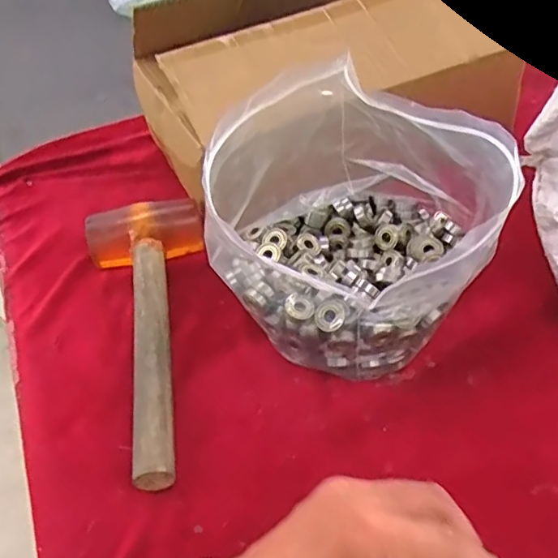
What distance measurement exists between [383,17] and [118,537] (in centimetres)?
51.8

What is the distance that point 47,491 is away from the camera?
398mm

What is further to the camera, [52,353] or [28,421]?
[52,353]

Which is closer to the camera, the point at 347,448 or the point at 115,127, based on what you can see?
the point at 347,448

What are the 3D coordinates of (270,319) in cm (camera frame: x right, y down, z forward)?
(-0.6, 3.0, 41.4)

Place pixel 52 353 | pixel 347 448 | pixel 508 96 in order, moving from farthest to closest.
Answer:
pixel 508 96 → pixel 52 353 → pixel 347 448

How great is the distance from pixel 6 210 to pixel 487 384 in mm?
559

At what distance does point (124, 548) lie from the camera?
1.198ft

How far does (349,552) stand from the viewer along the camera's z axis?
0.239 meters

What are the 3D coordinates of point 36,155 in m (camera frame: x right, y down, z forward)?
(-0.315, -0.161, 0.741)

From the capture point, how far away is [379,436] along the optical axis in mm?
406

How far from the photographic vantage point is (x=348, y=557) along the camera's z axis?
239mm

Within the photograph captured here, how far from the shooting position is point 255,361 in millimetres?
463

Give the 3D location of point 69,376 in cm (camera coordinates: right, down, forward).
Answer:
(-17.0, 7.9, 46.3)

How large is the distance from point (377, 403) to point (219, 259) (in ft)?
0.530

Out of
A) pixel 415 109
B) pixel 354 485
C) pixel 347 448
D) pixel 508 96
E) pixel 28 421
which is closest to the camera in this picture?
pixel 354 485

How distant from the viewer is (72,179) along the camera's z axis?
2.390 feet

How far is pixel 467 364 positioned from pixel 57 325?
0.350 m

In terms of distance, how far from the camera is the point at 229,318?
19.69 inches

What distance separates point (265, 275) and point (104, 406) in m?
0.161

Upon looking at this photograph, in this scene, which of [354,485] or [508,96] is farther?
[508,96]

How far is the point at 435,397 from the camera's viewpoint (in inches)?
16.74

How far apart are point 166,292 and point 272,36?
0.898 feet
